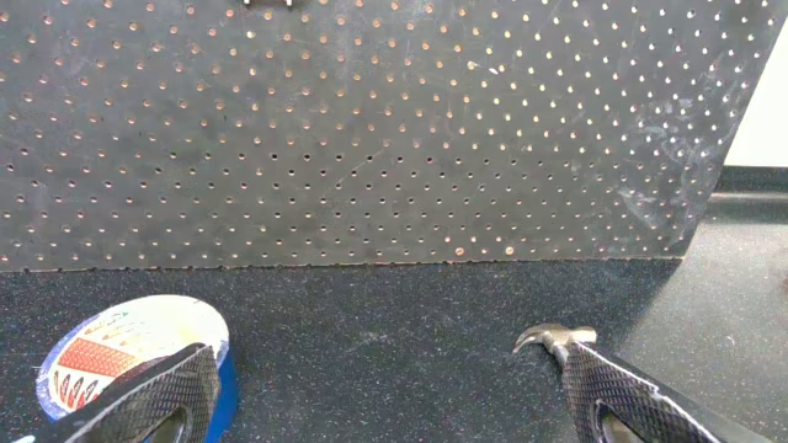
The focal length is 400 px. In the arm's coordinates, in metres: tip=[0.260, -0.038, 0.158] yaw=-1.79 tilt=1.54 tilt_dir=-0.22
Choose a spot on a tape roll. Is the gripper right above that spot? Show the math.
Tape roll: pixel (123, 351)
Spot straight below the gripper: below the image
Gap right in the image ≈ -0.161 m
Gap up in the image ≈ 0.105 m
Image right, in the arm's axes = (cos(yaw), sin(yaw)) = (cos(-1.79), sin(-1.79)) = (-0.217, -0.976)
Image up, in the arm's axes = (-sin(yaw), cos(yaw)) = (0.976, -0.217)
Move = gap right * image right + gap up * image up = -0.161 * (-0.217, -0.976) + 0.105 * (0.976, -0.217) = (0.137, 0.134) m
Goal = tip + move = (0.260, -0.038) + (0.137, 0.134) = (0.397, 0.096) m
Distance to move = sqrt(0.137^2 + 0.134^2) = 0.192 m
Lined up (within 0.02 m)? 0.192 >= 0.02, so no
